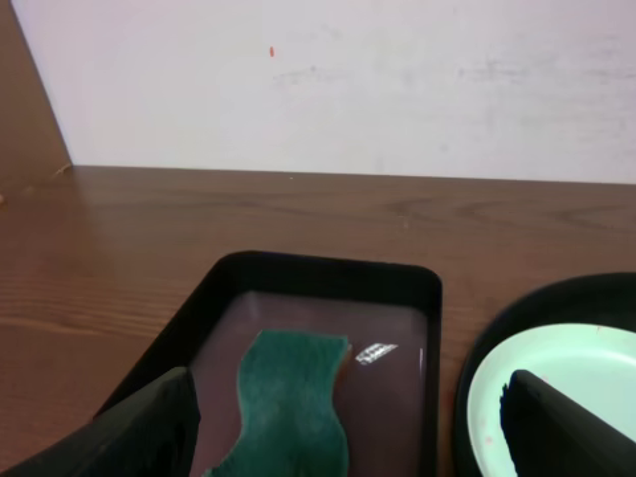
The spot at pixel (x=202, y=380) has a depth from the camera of 30.9 centimetres.
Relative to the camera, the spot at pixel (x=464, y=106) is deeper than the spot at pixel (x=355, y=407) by 25.3 centimetres.
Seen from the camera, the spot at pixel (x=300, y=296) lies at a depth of 38.4 centimetres.
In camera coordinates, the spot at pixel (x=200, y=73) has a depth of 58.8 centimetres.
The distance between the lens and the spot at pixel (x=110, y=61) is 60.8 centimetres.
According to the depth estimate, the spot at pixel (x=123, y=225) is 52.3 centimetres from the camera.
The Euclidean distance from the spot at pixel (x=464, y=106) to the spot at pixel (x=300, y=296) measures 33.2 centimetres.
